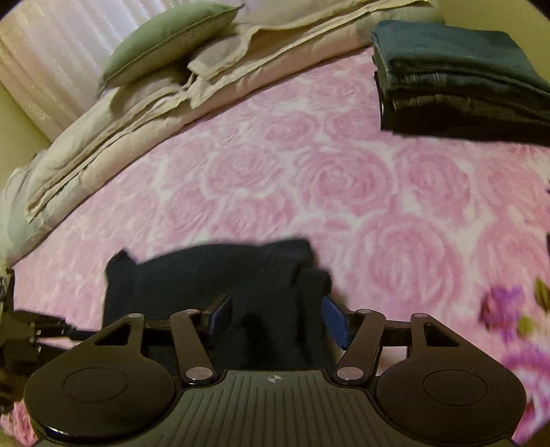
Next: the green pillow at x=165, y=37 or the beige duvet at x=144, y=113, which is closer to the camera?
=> The green pillow
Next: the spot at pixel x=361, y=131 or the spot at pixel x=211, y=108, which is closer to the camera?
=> The spot at pixel x=361, y=131
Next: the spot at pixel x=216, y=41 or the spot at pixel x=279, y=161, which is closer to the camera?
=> The spot at pixel x=279, y=161
